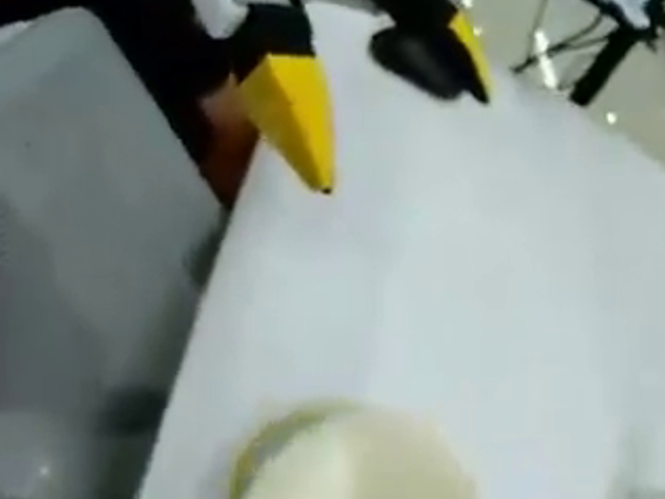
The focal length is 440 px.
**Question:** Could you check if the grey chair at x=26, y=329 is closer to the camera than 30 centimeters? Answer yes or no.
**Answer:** Yes.

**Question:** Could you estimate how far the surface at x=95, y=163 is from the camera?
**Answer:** Roughly 18.1 centimeters.

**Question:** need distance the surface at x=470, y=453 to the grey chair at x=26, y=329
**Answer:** Roughly 26.0 centimeters.

